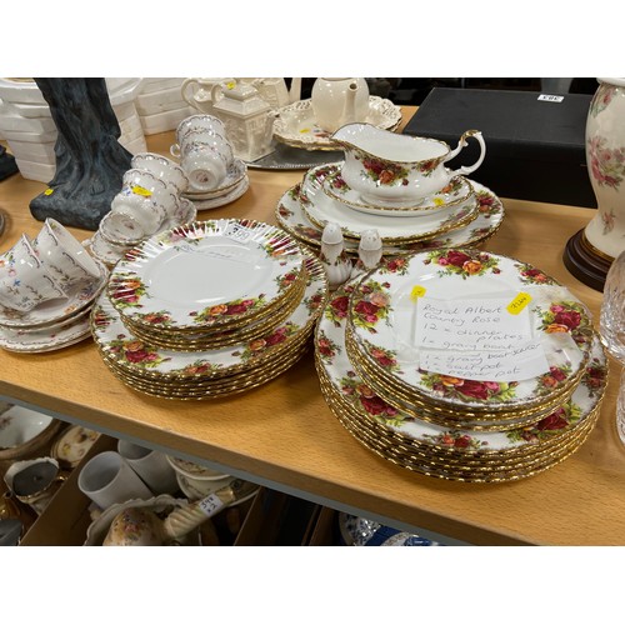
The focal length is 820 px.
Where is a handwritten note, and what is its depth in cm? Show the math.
Location: (488, 363)
Edges: (419, 363), (548, 363)
Size in pixels = 548 - 419 = 129 px
True size ~ 12.1 cm
Depth = focal length * true size / size in pixels = 820 * 12.1 / 129 = 76.9 cm
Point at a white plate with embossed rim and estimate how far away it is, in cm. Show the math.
Location: (438, 433)
Edges: (318, 365), (583, 425)
Size in pixels = sqrt((583 - 318)**2 + (425 - 365)**2) = 272 px
True size ~ 25.7 cm
Depth = focal length * true size / size in pixels = 820 * 25.7 / 272 = 77.5 cm
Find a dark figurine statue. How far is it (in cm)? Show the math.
Location: (81, 153)
Edges: (80, 226), (83, 78)
Size in pixels = sqrt((83 - 80)**2 + (226 - 78)**2) = 148 px
True size ~ 20.6 cm
Depth = focal length * true size / size in pixels = 820 * 20.6 / 148 = 114.1 cm
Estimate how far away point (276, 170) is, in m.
1.249
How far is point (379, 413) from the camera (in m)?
0.772
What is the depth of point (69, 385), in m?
0.903
